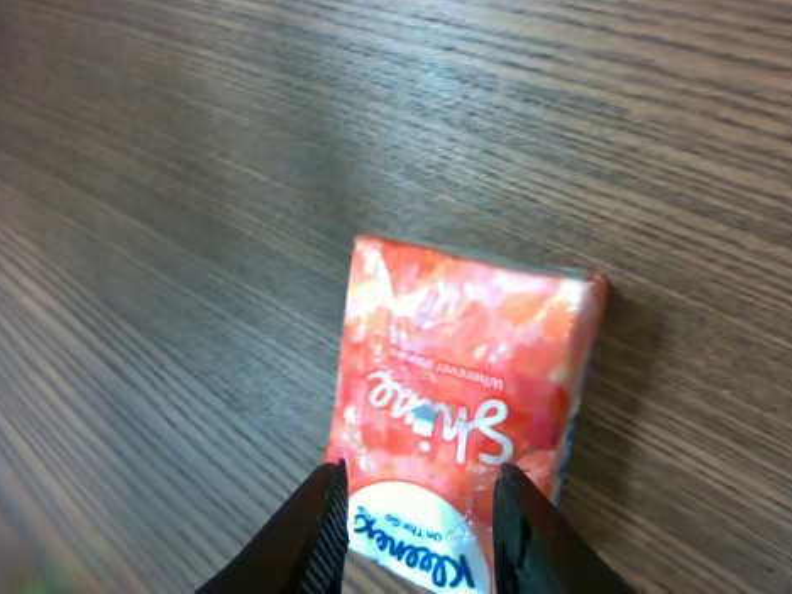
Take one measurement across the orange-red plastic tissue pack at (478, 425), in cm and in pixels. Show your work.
Physical size ≈ 4.9 cm
Edges: (335, 402), (567, 440)
Size in pixels = √((567 - 335)² + (440 - 402)²) = 235 px
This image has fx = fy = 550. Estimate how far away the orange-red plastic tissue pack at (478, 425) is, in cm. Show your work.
Distance = focal length · physical size / size in pixels = 550 · 4.9 / 235 = 11.5 cm
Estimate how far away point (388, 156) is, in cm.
14.8
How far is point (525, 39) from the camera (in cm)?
12.9
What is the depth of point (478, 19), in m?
0.134
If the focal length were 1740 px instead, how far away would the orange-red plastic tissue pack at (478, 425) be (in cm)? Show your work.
Distance = focal length · physical size / size in pixels = 1740 · 4.9 / 235 = 36.3 cm
